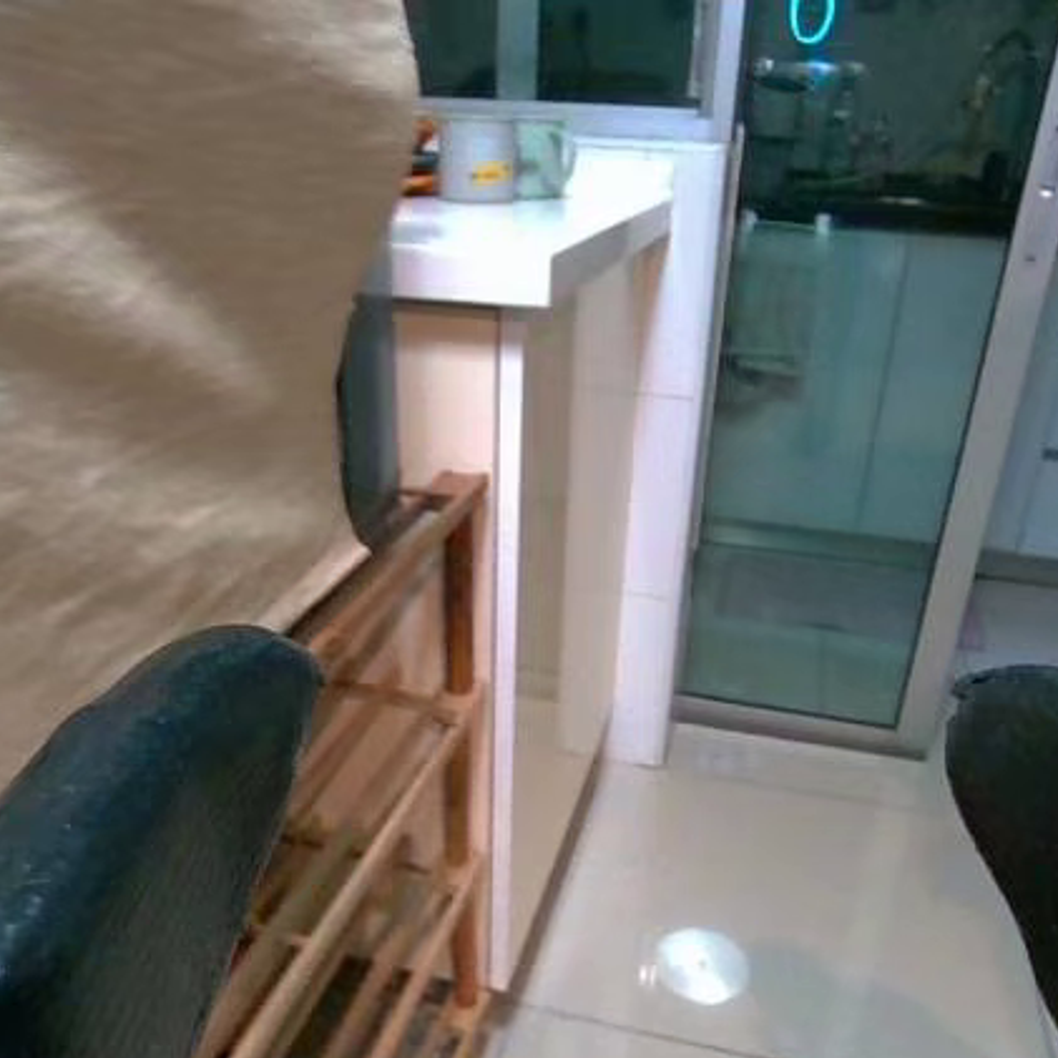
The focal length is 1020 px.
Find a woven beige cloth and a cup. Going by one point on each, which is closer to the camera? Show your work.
Woven beige cloth: at (64, 237), depth: about 31.3 cm
Cup: at (478, 144), depth: about 89.8 cm
Depths: 31.3 < 89.8
Closer: woven beige cloth
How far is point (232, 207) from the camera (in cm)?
37.7
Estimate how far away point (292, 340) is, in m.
0.444
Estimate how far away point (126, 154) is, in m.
0.327
